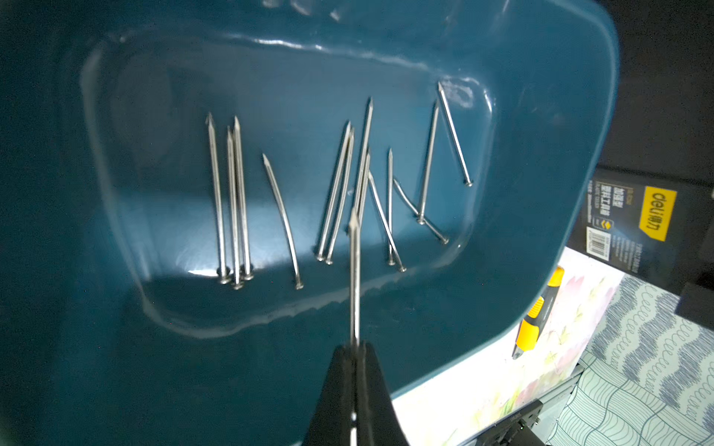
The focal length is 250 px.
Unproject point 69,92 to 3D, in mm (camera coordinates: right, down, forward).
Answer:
(-89, -37, 79)

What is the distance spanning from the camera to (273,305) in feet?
0.483

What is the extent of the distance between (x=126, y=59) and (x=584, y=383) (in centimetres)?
93.8

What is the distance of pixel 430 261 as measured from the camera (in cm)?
19.9

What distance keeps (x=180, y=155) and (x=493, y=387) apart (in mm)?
469

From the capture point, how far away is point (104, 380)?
88 millimetres

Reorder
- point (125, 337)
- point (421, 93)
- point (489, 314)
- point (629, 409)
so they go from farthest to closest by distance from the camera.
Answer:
point (629, 409)
point (489, 314)
point (421, 93)
point (125, 337)

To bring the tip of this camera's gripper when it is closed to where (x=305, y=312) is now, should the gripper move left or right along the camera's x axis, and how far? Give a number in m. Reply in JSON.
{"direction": "left", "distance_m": 0.029}

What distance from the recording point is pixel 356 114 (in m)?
0.133

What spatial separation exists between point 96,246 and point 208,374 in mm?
69

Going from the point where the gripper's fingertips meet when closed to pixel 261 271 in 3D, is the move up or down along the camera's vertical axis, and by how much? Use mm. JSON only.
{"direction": "up", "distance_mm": 23}

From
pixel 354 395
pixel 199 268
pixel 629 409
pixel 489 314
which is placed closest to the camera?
pixel 354 395

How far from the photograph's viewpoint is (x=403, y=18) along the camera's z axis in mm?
97

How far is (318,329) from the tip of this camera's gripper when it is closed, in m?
0.058

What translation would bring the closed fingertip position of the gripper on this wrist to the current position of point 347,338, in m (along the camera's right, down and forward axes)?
(-0.003, 0.015, 0.050)

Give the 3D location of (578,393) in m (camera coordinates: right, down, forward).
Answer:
(0.563, 0.410, 0.621)

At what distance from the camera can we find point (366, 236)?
16.3 centimetres

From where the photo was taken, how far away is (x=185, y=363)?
0.377 feet

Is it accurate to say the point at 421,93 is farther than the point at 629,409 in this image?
No

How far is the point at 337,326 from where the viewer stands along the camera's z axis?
0.152 m

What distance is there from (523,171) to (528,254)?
0.053 m

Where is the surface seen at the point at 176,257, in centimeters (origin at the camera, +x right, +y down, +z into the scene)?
(-8.1, 1.7, 11.5)

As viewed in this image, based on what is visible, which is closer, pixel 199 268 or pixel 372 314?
pixel 199 268

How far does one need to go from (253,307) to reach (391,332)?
8.2 cm

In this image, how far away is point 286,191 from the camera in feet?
0.425

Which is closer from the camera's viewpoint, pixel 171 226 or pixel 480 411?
pixel 171 226

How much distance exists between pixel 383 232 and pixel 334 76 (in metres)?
0.092
